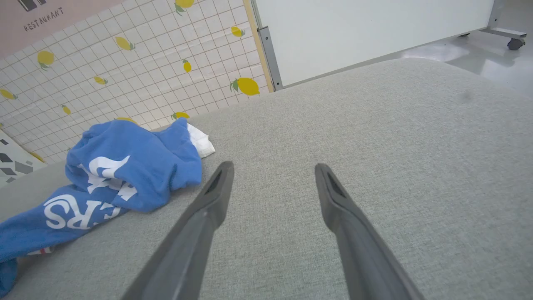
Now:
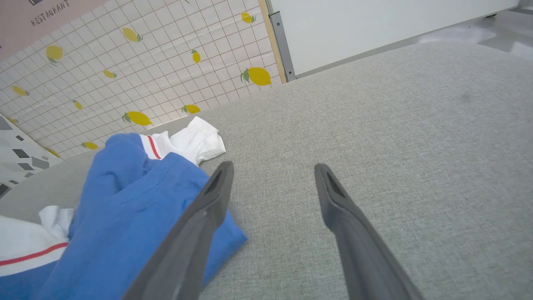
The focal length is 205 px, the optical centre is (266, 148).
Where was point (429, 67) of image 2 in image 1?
[394, 81]
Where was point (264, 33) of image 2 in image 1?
[252, 46]
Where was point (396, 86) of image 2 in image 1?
[363, 98]
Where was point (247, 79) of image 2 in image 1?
[236, 88]
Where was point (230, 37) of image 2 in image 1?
[220, 49]
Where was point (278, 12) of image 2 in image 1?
[266, 27]
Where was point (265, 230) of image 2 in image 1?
[242, 219]
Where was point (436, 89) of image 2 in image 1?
[396, 101]
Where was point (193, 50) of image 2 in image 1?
[184, 60]
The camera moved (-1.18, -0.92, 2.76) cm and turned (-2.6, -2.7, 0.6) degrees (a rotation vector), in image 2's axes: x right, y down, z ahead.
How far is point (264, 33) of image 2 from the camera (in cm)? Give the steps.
Same point in image 1: (252, 46)
Lens distortion: small
With the camera's turn undone = (252, 46) rotated by (2.6, 2.7, -0.6) degrees = (260, 34)
Disparity in x = 260 - 264 = -4 px, too small to triangulate
Depth ~ 74.4 cm
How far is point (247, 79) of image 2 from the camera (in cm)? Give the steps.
Same point in image 1: (236, 88)
Lens distortion: small
With the camera's turn undone = (236, 88) rotated by (2.6, 2.7, -0.6) degrees = (245, 78)
Disparity in x = 245 - 247 = -2 px, too small to triangulate
Depth ~ 85.0 cm
